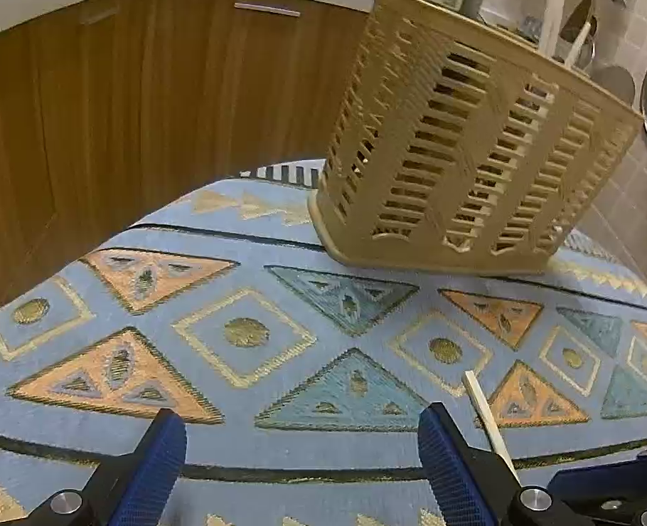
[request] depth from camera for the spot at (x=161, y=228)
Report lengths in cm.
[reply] 22.5
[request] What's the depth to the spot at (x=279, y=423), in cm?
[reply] 16.1
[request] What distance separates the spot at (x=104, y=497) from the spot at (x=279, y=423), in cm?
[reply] 9.5
